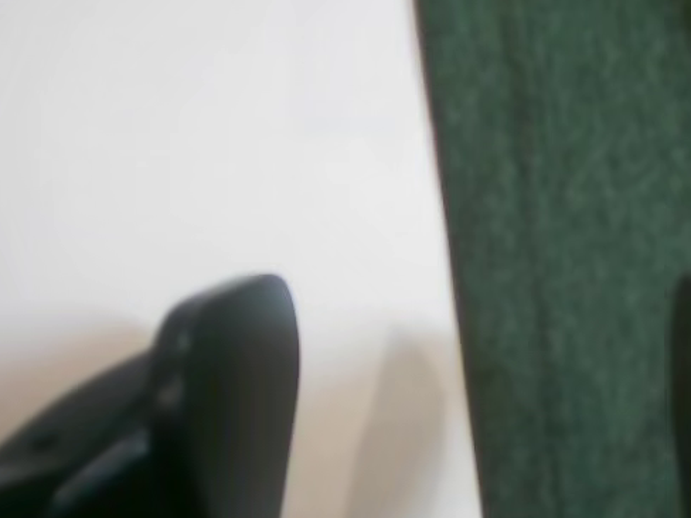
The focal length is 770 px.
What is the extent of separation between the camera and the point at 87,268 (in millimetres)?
163

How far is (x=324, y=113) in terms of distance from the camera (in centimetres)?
15.9

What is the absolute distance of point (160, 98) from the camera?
6.41 inches

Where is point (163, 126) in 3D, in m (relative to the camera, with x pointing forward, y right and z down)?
(0.163, -0.033, -0.025)

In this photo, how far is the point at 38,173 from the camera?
165 mm

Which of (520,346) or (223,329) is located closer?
(223,329)

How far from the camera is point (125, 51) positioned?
16.4cm

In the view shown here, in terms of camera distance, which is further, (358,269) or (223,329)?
(358,269)

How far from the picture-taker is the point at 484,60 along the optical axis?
0.513ft

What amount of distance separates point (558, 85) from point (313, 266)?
0.06m

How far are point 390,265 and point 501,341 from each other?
2.7 cm

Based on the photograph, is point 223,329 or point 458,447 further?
point 458,447

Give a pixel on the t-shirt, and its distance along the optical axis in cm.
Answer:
[601,129], 15.4 cm

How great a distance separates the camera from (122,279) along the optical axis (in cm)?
16.2

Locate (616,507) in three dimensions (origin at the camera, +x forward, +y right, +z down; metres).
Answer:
(0.149, 0.056, 0.052)

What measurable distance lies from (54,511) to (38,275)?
0.333ft

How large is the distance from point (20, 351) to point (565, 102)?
0.12 m

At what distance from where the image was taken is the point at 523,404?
15.2 centimetres
